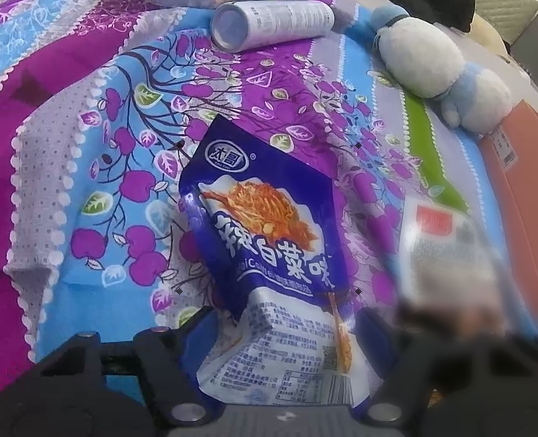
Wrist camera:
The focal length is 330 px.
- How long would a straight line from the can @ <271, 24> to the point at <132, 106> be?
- ~20.1 cm.
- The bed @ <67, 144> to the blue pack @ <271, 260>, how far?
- ~11.7 cm.
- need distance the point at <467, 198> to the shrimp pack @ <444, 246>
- ~12.9 cm.
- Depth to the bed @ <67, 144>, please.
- ~13.9 cm.
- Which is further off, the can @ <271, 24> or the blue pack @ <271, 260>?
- The can.
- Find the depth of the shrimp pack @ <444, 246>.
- ~24.6 cm.
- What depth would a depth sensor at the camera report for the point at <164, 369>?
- ~7.5 cm.
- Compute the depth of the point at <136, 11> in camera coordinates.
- ~30.3 cm.
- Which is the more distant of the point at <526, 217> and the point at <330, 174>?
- The point at <526, 217>.
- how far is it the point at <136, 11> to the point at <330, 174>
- ~28.9 cm.
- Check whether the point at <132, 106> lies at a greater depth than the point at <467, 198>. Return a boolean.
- False
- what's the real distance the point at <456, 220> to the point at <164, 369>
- ~27.6 cm.
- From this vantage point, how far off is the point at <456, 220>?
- ~26.6 cm.
